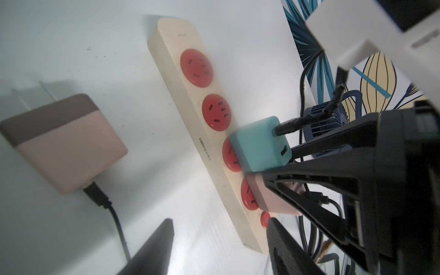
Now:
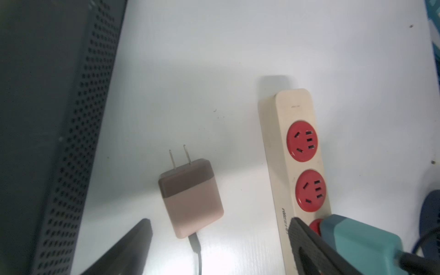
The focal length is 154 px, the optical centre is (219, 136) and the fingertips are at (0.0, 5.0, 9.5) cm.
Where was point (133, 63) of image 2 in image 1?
out of view
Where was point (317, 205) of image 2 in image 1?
[226, 123]
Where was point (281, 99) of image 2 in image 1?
[164, 27]
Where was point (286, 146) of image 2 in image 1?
[182, 73]
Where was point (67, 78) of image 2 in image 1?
out of view
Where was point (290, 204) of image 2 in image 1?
[202, 128]
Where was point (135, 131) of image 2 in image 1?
out of view
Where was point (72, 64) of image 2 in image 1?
out of view
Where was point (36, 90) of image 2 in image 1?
out of view
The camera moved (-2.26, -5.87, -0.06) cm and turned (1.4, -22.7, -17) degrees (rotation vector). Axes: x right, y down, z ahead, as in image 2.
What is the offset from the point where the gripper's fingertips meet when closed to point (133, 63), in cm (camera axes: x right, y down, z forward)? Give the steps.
Same point in image 1: out of view, so can't triangulate
Estimated depth ≈ 13.2 cm
Right of the camera ≈ -7.4 cm
Down from the camera ≈ -5.9 cm
From the fingertips = (right, down, depth) - fingertips = (-7.4, -5.9, 13.2) - (0.0, 5.0, 9.5) = (-7.4, -10.9, 3.7) cm
If I closed now, would that point be between the fingertips? no
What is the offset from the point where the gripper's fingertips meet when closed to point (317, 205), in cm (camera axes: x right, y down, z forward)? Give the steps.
Same point in image 1: (226, 123)
Lens distortion: small, but non-square pixels can throw off triangulation
Estimated depth ≈ 14.7 cm
Right of the camera ≈ 9.4 cm
Down from the camera ≈ 6.1 cm
From the fingertips = (right, down, depth) - fingertips = (9.4, 6.1, 14.7) - (0.0, 5.0, 9.5) = (9.4, 1.1, 5.2) cm
If I closed now, would that point be between the fingertips? no
